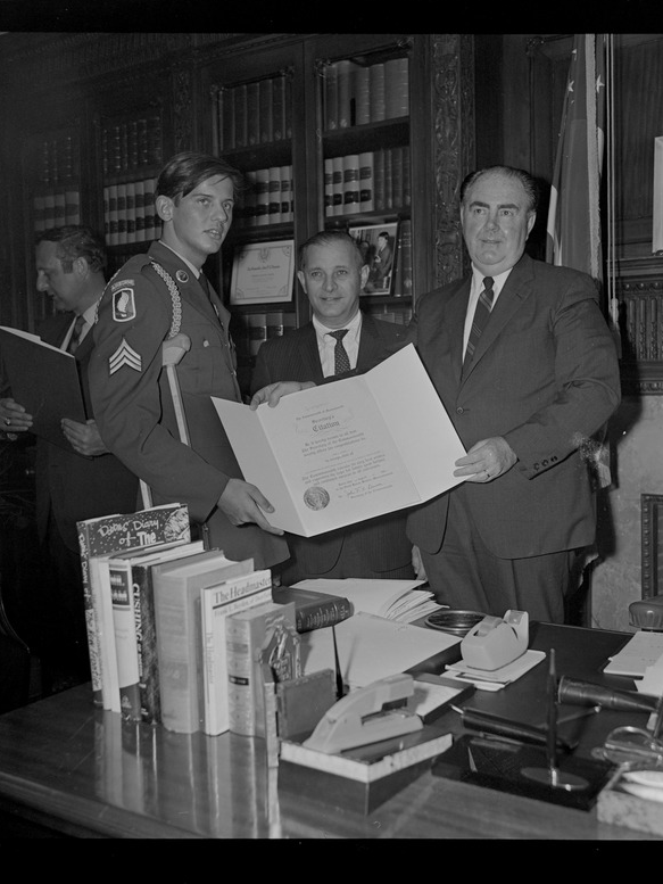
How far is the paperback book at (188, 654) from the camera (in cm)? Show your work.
Endpoints: (219, 553), (162, 726)
Actual span ≈ 28.7 cm
Span in the image = √((219 - 162)² + (726 - 553)²) = 182 px
Focal length ≈ 850 px
Distance = focal length · actual span / span in the image = 850 · 28.7 / 182 = 134.0 cm
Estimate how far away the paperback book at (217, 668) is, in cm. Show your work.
Endpoints: (228, 578), (227, 730)
Actual span ≈ 23.8 cm
Span in the image = √((228 - 227)² + (730 - 578)²) = 152 px
Distance = focal length · actual span / span in the image = 850 · 23.8 / 152 = 133.1 cm
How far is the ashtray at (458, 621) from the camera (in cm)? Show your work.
Endpoints: (424, 623), (485, 615)
Actual span ≈ 11.6 cm
Span in the image = √((485 - 424)² + (623 - 615)²) = 62 px
Distance = focal length · actual span / span in the image = 850 · 11.6 / 62 = 159.0 cm
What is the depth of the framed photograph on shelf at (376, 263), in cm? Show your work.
Endpoints: (374, 223), (374, 296)
Actual span ≈ 19.3 cm
Span in the image = 296 - 223 = 73 px
Distance = focal length · actual span / span in the image = 850 · 19.3 / 73 = 224.7 cm
